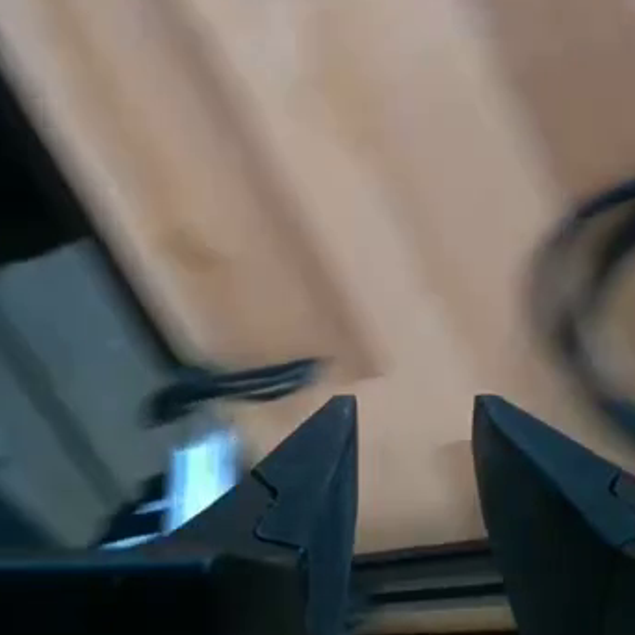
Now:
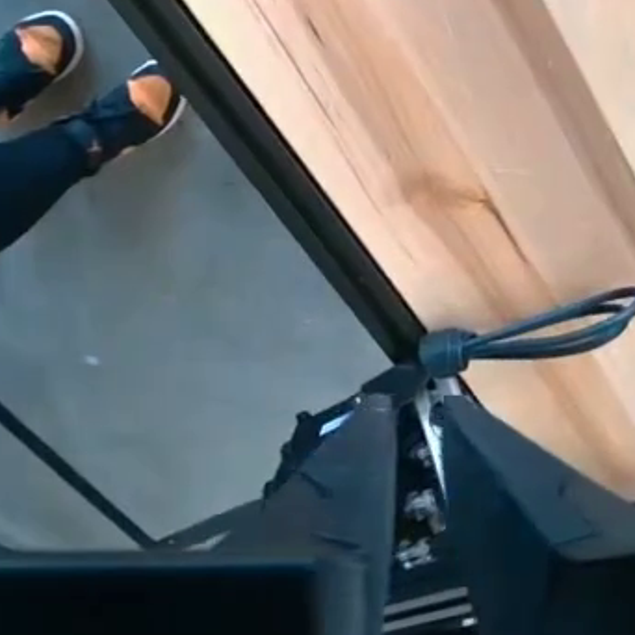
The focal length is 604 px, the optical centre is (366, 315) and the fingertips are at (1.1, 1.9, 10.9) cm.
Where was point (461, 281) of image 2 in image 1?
[216, 319]
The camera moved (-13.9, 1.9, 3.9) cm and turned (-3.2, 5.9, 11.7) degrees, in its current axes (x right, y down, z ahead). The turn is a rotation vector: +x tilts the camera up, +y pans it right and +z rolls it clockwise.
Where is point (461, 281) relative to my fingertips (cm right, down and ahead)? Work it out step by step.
Same point in image 1: (216, 319)
Lens distortion: small
With the camera's turn undone = (216, 319) rotated by (3.2, -5.9, -11.7) degrees = (149, 323)
Parallax in x = 149 - 461 = -312 px
Pixels from centre = 149 - 366 = -217 px
Depth = (focal length * move right - pixels from centre * move ahead) / parallax = (604 * (-13.9) - (-217) * 3.9) / (-312) = (-8395.6 - (-846.3)) / (-312) = -7549.3 / (-312) = 24.2 cm
Right of the camera = (x - centre x) * depth / focal length = (461 - 366) * 24.2 / 604 = 3.8 cm
Down from the camera = (y - centre y) * depth / focal length = (281 - 315) * 24.2 / 604 = -1.4 cm
Offset = (right, down, depth) - fingertips = (3.8, -1.4, 24.2) - (1.1, 1.9, 10.9) = (2.7, -3.3, 13.3) cm
Between the fingers? no
